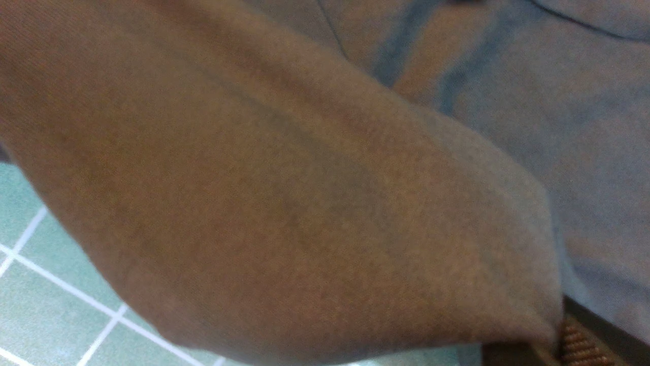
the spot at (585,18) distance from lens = 19.5 cm.
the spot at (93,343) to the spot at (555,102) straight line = 22.4 cm.
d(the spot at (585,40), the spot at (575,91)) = 2.2 cm.
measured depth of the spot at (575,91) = 20.0 cm.
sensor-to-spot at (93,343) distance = 19.8 cm.
